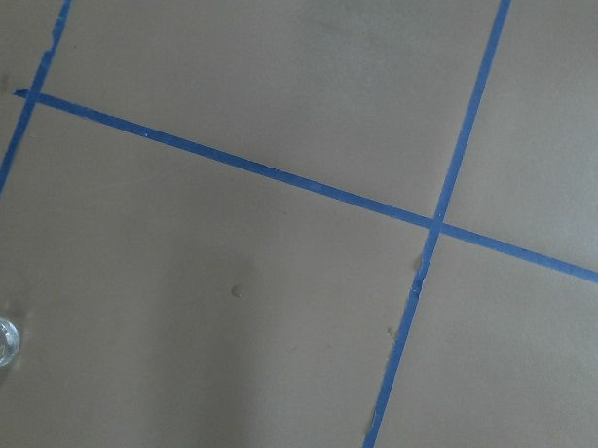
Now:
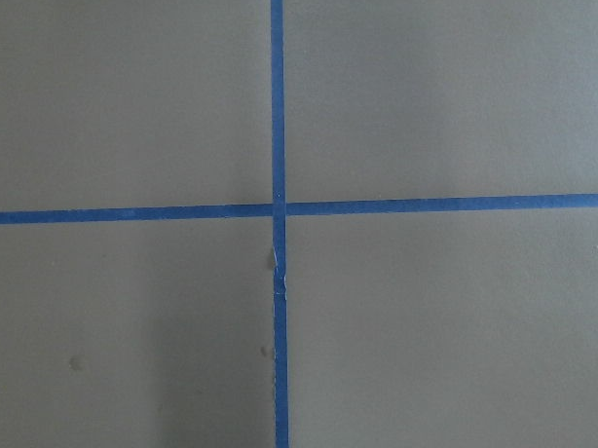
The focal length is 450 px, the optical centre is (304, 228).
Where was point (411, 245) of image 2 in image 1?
[527, 289]
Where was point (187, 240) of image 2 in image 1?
[356, 224]
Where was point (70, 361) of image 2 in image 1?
[233, 288]
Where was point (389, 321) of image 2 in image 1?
[491, 340]
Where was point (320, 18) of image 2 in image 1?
[517, 86]
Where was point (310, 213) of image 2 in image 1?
[459, 237]
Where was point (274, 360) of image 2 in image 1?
[394, 340]
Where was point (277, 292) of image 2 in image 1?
[413, 289]
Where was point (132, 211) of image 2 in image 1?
[320, 186]
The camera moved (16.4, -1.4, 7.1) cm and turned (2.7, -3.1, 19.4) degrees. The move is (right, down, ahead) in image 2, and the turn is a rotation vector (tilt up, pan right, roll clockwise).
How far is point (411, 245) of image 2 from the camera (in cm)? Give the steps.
Same point in image 1: (527, 289)
Lens distortion: small
Without the rotation = (527, 289) rotated by (-2.7, 3.1, -19.4) degrees = (570, 228)
Parallax in x = 570 - 411 = 159 px
Pixels from centre = 570 - 304 = 266 px
Depth = (focal length * move right - pixels from centre * move ahead) / parallax = (450 * 16.4 - 266 * 7.1) / 159 = (7380 - 1888.6) / 159 = 5491.4 / 159 = 34.5 cm
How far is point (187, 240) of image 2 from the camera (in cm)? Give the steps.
Same point in image 1: (356, 224)
Lens distortion: small
Without the rotation = (356, 224) rotated by (-2.7, 3.1, -19.4) degrees = (380, 224)
Parallax in x = 380 - 187 = 193 px
Pixels from centre = 380 - 304 = 76 px
Depth = (focal length * move right - pixels from centre * move ahead) / parallax = (450 * 16.4 - 76 * 7.1) / 193 = (7380 - 539.6) / 193 = 6840.4 / 193 = 35.4 cm
